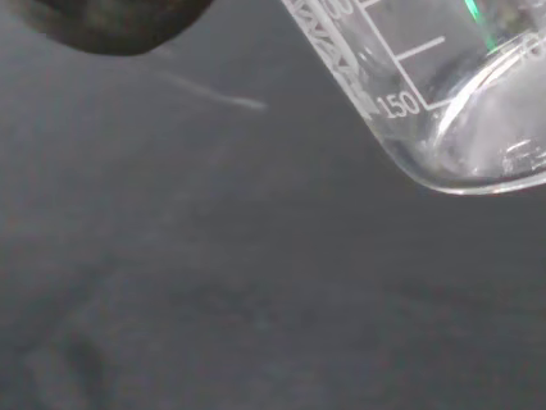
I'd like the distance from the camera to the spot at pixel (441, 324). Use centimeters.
About 22.4 cm.
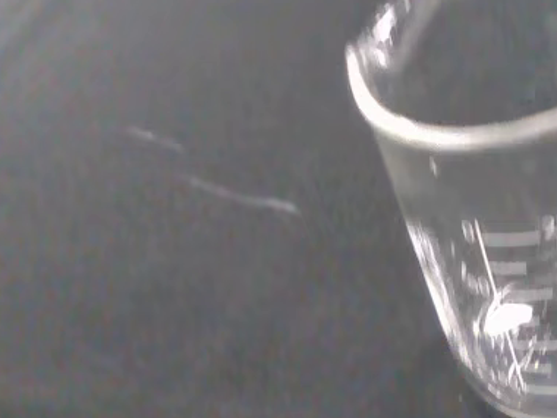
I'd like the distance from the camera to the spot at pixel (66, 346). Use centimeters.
About 31.9 cm.
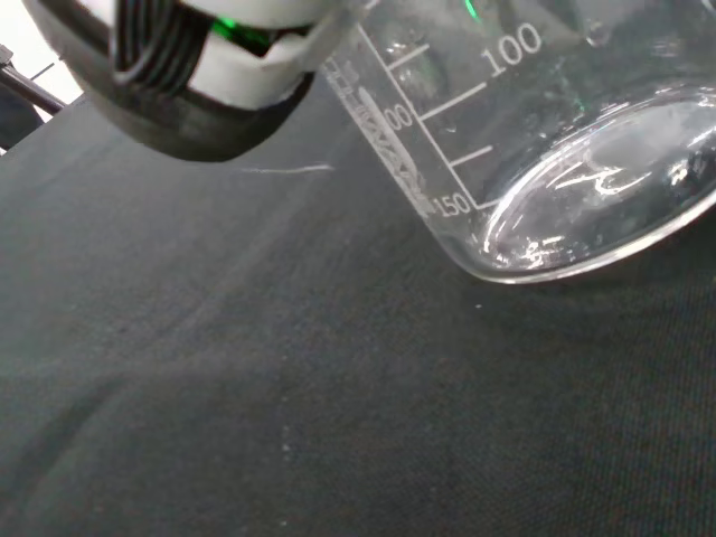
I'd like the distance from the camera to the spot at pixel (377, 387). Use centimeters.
About 12.9 cm.
